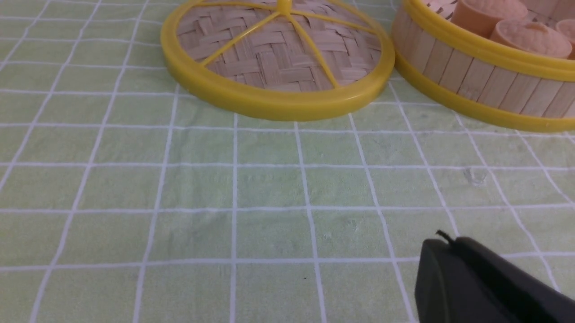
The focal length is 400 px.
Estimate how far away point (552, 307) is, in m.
0.084
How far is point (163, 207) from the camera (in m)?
0.243
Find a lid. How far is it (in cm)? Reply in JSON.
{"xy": [276, 58], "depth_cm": 31.8}
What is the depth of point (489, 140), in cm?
31.3
